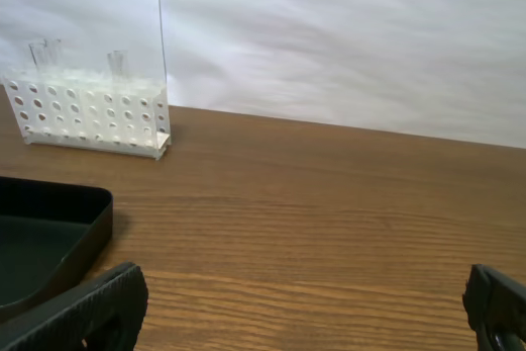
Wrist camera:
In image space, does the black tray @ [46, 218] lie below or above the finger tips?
above
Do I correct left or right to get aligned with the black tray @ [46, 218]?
left
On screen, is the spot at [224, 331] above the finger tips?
no
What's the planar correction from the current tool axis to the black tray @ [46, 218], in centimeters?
26.0 left, 11.3 down
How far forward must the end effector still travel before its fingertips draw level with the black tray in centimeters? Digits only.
19.2
